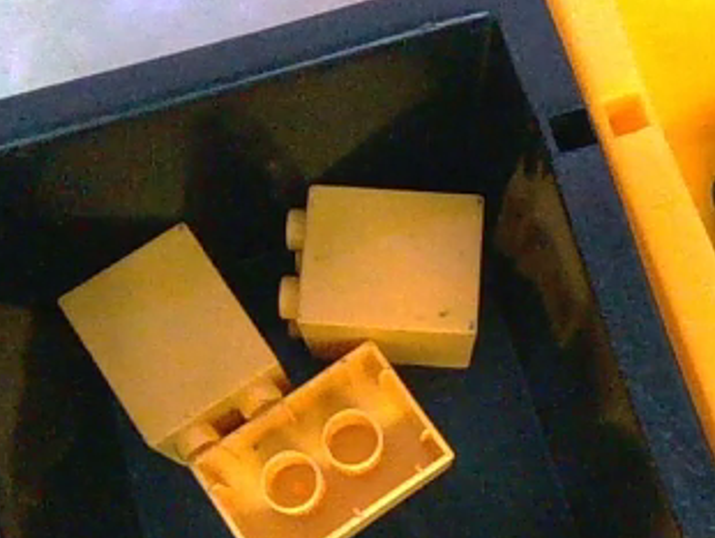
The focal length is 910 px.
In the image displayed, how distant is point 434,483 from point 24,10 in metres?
0.168

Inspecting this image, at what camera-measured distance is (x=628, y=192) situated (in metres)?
0.151

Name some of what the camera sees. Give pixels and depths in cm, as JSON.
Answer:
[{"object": "black bin", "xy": [206, 70], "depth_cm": 16.2}]

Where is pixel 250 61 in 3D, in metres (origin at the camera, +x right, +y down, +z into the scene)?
(-0.018, -0.035, 0.162)

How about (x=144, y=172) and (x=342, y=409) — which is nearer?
(x=144, y=172)

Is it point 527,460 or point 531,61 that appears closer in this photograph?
point 531,61

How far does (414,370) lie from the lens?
0.220 m

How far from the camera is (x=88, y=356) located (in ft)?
0.703

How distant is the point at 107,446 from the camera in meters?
0.207

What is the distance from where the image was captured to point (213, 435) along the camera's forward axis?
19.2cm

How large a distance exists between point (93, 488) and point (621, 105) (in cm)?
12.9

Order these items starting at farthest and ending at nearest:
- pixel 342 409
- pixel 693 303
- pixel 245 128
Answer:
pixel 342 409, pixel 245 128, pixel 693 303

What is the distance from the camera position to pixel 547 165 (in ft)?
0.513

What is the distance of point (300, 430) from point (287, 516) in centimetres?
1.9

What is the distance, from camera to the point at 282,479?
0.634 feet

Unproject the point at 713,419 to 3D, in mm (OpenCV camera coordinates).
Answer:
(57, 24, 138)

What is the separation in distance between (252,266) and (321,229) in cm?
3.5

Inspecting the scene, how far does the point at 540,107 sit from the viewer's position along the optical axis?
0.514 ft
